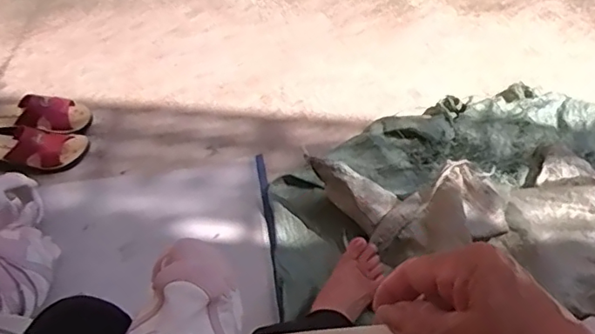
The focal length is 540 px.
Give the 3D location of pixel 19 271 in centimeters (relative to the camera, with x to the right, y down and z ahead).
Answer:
(-43.2, 16.3, 84.0)

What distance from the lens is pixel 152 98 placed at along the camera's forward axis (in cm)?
120.3

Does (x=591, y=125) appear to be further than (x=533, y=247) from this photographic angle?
Yes

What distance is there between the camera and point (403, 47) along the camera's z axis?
52.17 inches

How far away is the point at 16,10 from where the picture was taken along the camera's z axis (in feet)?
4.426

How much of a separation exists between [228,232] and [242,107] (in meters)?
0.315

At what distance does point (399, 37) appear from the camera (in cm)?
134.9

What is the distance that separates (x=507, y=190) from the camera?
103.2cm

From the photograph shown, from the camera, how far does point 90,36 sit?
130.2 cm

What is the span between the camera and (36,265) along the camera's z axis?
0.860 m

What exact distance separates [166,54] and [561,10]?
102.5 cm

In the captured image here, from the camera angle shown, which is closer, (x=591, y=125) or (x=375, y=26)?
(x=591, y=125)

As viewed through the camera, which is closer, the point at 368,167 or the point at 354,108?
the point at 368,167

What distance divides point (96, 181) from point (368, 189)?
52.6 cm

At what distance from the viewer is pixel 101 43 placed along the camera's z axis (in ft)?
4.226

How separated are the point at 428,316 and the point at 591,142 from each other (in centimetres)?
104.1

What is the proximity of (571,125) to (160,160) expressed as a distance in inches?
34.32

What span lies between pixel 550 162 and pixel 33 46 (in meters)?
1.169

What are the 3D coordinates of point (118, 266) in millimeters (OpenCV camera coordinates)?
(-320, 178, 963)

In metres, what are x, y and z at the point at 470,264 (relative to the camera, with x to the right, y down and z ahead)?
(0.083, 0.047, 0.256)

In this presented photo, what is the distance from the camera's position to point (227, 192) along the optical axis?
3.504ft

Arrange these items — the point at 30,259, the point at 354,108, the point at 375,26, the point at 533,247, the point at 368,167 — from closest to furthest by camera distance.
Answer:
the point at 30,259 → the point at 533,247 → the point at 368,167 → the point at 354,108 → the point at 375,26

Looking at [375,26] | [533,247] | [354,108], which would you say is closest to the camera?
[533,247]
